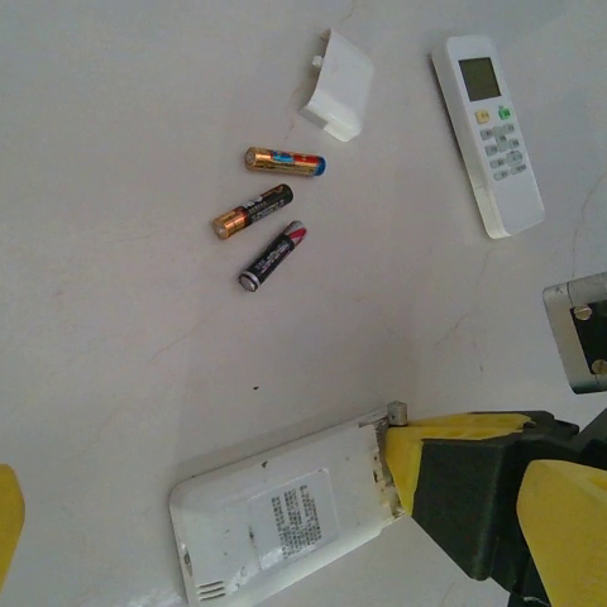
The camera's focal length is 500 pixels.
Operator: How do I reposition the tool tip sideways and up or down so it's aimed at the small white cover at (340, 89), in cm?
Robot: right: 3.8 and up: 6.1
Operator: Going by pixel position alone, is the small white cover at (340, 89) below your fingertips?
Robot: no
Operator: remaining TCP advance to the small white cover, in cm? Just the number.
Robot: 21.2
